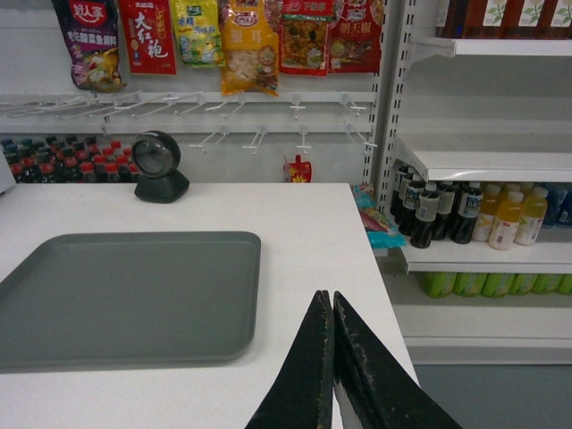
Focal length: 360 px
Looking through the camera, point (x=515, y=193) is about 1.034m away.
Looking through the camera, point (x=28, y=26) is about 1.020m away.
Looking through the camera, point (x=451, y=246) is about 1.109m away.
Looking through the camera, point (x=57, y=21) is about 1.013m away.
Looking through the camera, point (x=340, y=206) is about 0.709m away.
Looking through the camera, point (x=317, y=366) is about 0.070m away.
